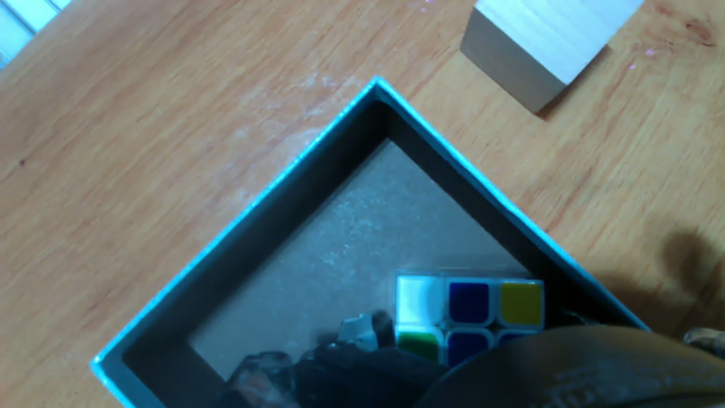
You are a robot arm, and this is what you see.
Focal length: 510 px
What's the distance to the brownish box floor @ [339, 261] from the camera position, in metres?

The brownish box floor @ [339, 261] sits about 0.250 m away.

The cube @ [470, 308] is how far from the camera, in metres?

Around 0.186 m.

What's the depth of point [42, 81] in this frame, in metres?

Point [42, 81] sits about 0.263 m away.

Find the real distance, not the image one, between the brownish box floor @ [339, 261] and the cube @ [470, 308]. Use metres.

Close to 0.083 m.

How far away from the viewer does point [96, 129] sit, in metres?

Somewhere near 0.261 m.

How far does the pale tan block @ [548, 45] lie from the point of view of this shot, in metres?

0.206 m.

